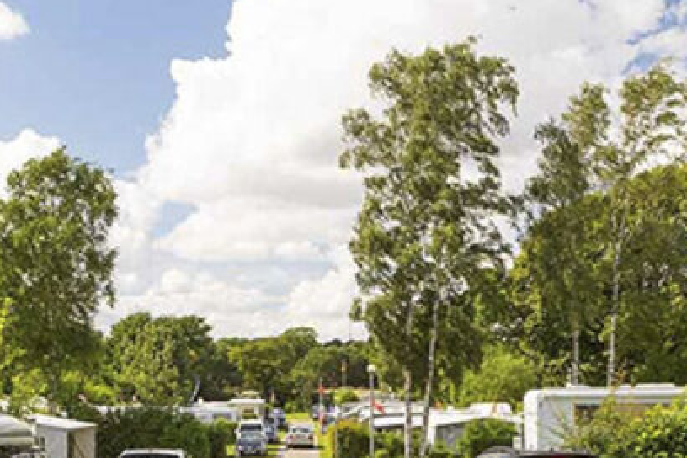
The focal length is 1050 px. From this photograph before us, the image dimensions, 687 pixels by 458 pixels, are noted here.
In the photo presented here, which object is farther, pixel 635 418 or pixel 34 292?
pixel 34 292

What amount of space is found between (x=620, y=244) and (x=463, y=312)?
22.0 feet

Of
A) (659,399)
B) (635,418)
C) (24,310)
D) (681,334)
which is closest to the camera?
(635,418)

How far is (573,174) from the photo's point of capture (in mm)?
40199

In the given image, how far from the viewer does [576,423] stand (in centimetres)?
1929

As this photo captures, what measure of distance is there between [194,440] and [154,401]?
2.80 metres

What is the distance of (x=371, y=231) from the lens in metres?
38.8

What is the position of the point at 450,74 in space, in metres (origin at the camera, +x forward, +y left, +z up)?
(39.48, -3.93, 5.65)

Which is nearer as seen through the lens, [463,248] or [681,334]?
[463,248]

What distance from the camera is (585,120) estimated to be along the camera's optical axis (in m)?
40.5

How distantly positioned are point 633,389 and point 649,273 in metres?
15.8

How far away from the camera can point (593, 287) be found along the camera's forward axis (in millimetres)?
40452

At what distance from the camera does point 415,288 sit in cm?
3915

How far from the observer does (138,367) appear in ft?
191

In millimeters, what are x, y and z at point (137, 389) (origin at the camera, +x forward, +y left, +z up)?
(54352, 10851, -8445)

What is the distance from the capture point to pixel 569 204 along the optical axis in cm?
4001

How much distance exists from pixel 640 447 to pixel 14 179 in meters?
26.6

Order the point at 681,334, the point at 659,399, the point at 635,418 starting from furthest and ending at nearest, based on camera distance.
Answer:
the point at 681,334 → the point at 659,399 → the point at 635,418

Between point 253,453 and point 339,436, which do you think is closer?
point 339,436

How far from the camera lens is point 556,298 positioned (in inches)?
1617

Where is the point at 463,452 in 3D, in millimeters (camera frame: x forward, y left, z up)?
(45106, -5228, -9683)

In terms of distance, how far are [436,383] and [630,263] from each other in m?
8.79

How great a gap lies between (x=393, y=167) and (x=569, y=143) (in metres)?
6.77
